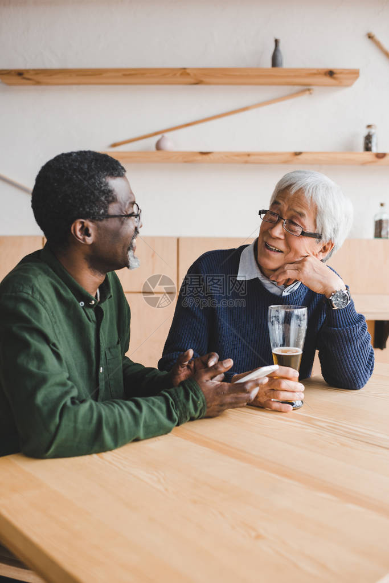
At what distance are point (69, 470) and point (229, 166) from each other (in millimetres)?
2975

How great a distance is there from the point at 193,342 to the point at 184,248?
5.60ft

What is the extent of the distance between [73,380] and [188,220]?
8.35ft

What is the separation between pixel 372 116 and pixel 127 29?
183 cm

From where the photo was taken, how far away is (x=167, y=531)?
22.1 inches

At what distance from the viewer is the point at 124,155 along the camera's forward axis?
3.28m

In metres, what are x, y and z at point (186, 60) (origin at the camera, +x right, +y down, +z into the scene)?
(-0.06, -1.63, 3.37)

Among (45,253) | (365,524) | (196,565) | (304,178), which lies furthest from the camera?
(304,178)

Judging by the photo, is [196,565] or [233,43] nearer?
[196,565]

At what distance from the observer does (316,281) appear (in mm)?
1375

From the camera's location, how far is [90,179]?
3.54 feet

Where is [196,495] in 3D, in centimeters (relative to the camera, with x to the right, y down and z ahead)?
(0, 28, 66)

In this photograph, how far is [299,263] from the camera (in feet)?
4.62

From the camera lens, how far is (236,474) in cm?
72

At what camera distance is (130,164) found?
345cm

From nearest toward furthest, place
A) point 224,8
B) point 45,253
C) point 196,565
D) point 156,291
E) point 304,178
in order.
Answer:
point 196,565
point 45,253
point 304,178
point 156,291
point 224,8

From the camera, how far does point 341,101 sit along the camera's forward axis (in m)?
3.37

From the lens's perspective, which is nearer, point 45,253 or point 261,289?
point 45,253

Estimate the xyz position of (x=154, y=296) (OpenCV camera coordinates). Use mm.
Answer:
(-241, 31, 2840)

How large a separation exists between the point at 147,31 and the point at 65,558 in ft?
11.7

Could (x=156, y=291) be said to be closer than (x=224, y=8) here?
Yes

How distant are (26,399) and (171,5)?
11.0 ft

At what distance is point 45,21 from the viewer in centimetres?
340
